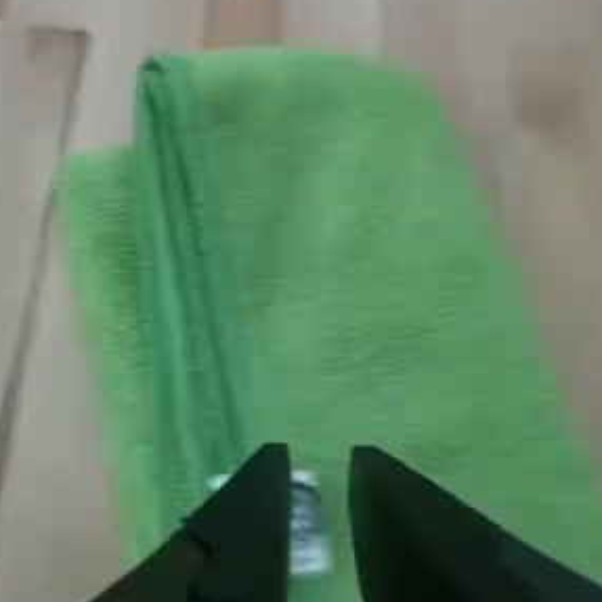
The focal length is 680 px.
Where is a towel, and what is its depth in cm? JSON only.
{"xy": [307, 317], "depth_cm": 17.4}
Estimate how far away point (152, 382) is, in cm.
16.3
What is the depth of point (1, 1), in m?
0.20
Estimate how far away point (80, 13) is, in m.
0.20
